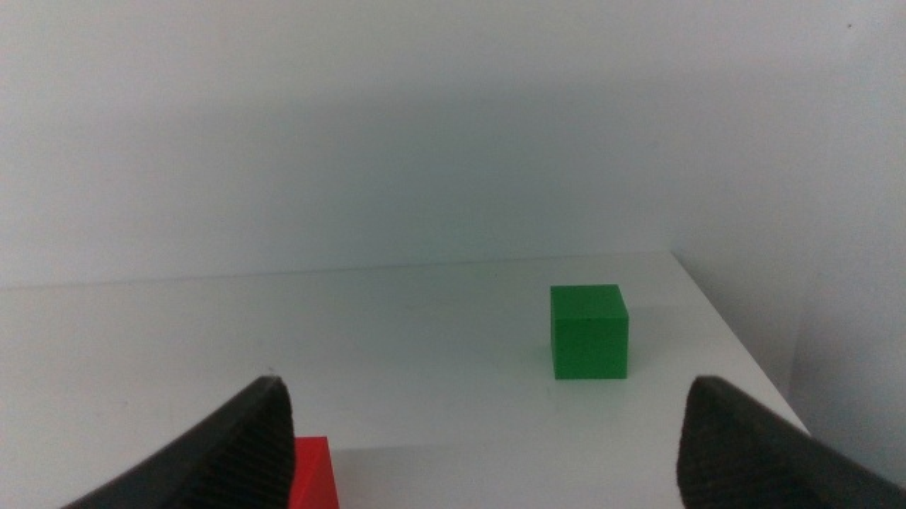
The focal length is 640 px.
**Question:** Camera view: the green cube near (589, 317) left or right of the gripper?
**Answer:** Right

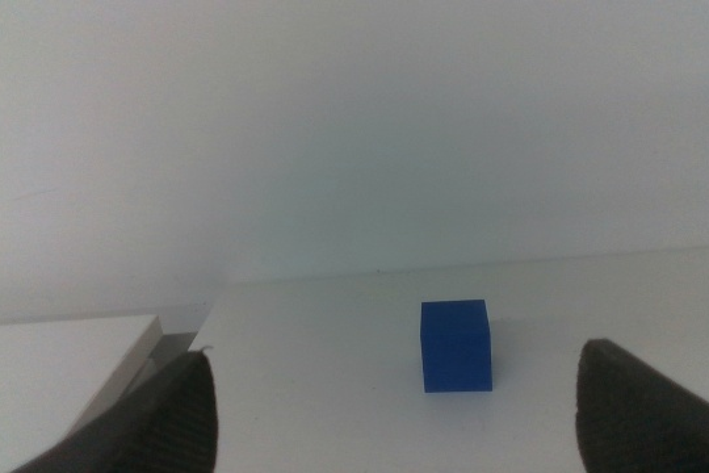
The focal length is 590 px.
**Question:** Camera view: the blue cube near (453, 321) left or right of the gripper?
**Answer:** Right

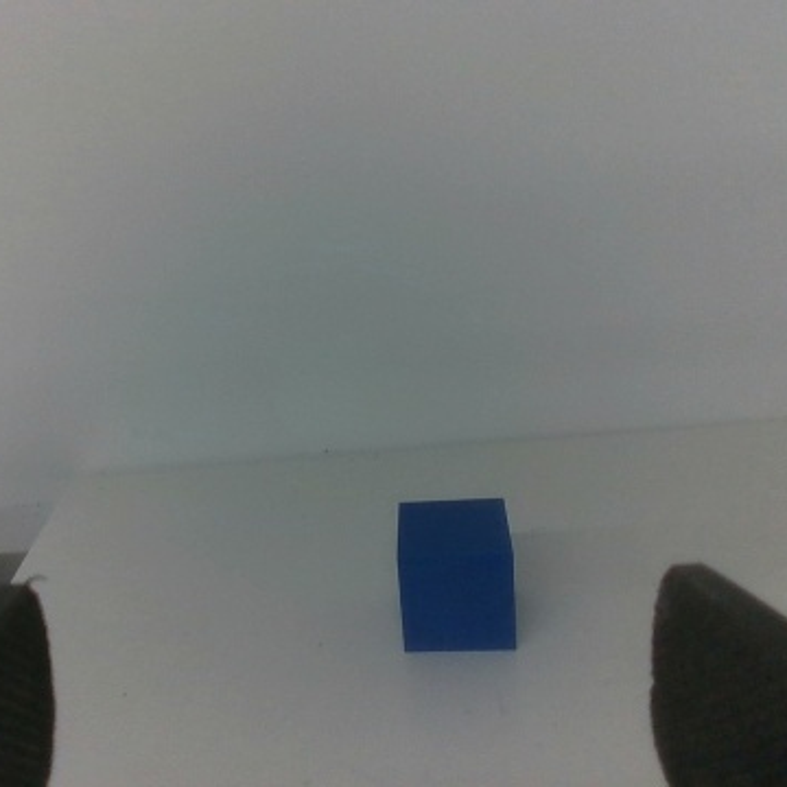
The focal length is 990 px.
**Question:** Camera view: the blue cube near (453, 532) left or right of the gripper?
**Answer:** Right

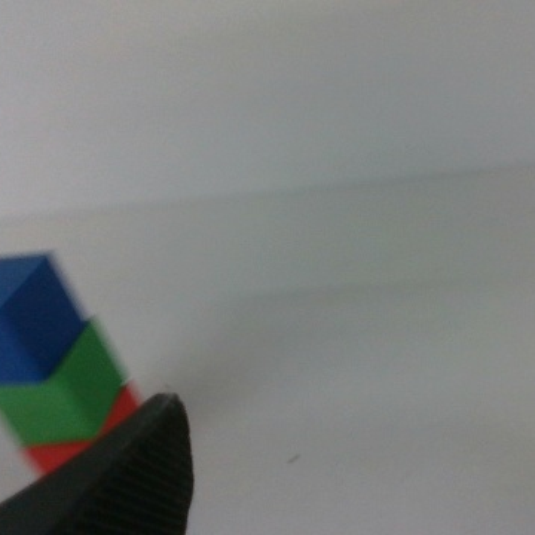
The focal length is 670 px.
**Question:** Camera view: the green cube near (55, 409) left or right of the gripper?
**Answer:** Left

